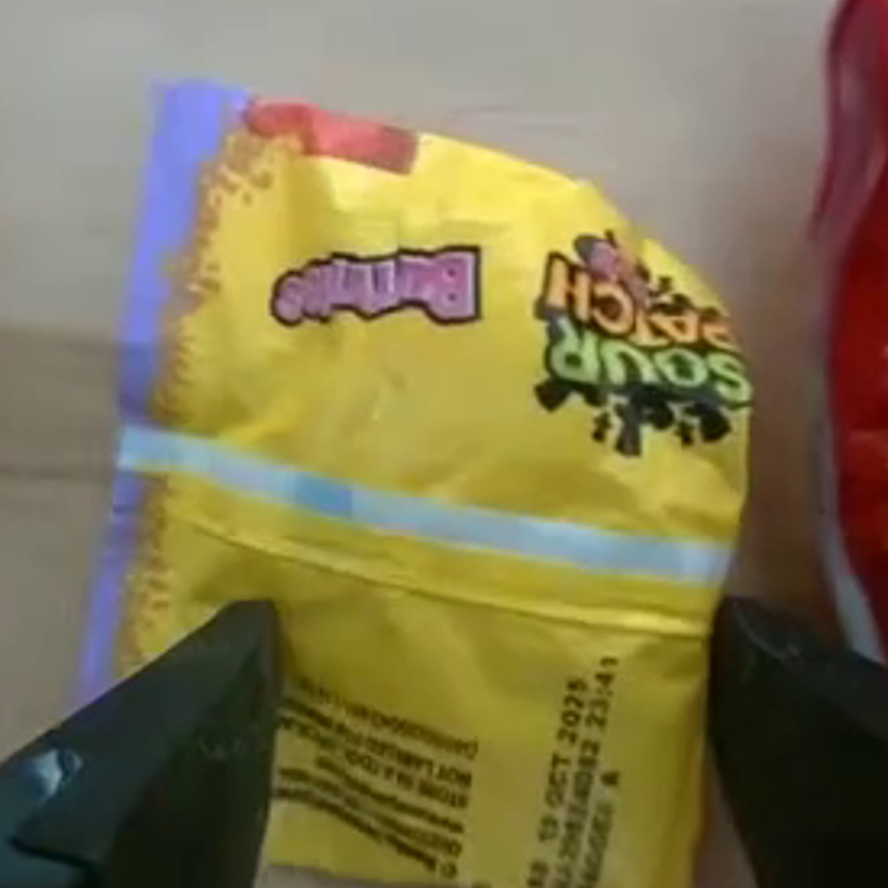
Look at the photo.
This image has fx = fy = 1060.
the yellow packet est. width = 6.5 centimeters.
the yellow packet distance from viewpoint = 10.3 centimeters.
